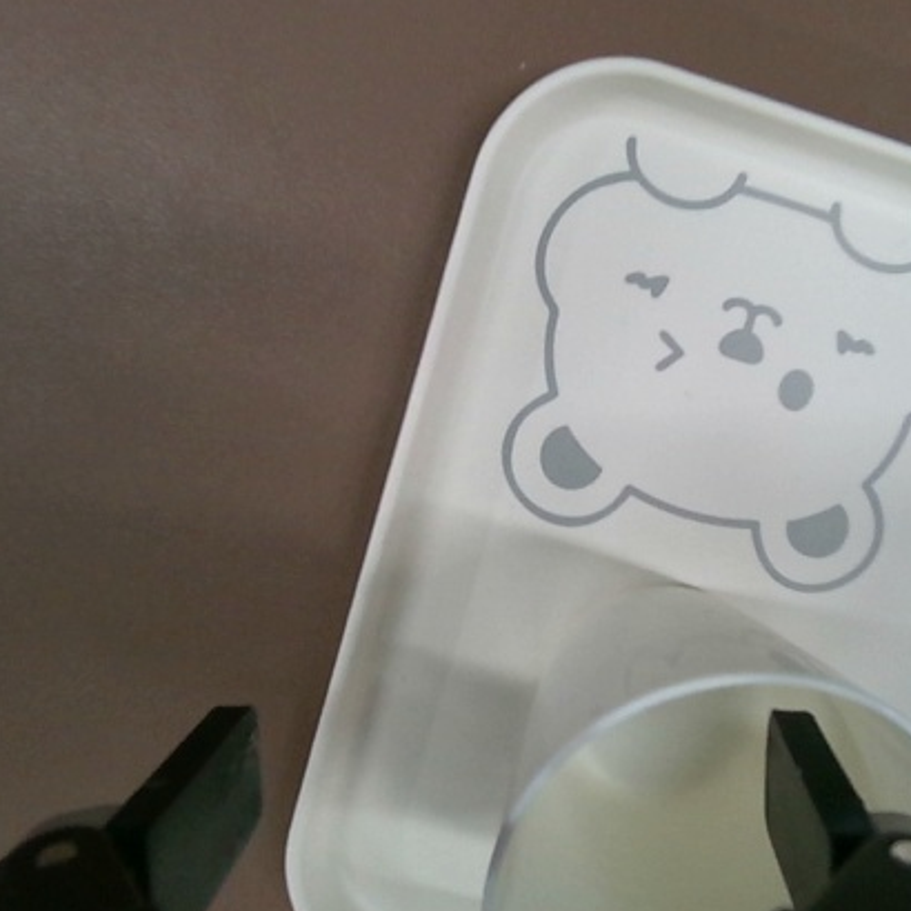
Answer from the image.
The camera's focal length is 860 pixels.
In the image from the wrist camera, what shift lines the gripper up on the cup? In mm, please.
Right by 25mm, down by 33mm.
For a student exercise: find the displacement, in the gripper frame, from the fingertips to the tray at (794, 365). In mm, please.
Right by 64mm, up by 74mm, forward by 46mm.
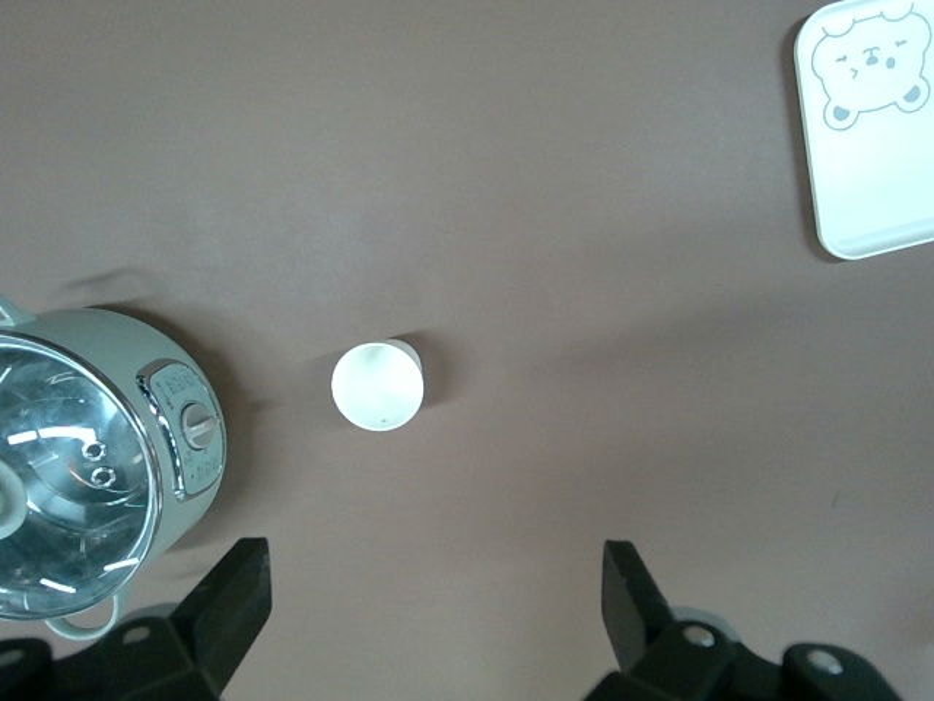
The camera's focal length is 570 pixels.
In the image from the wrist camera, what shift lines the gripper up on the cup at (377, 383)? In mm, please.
Left by 75mm, up by 8mm.
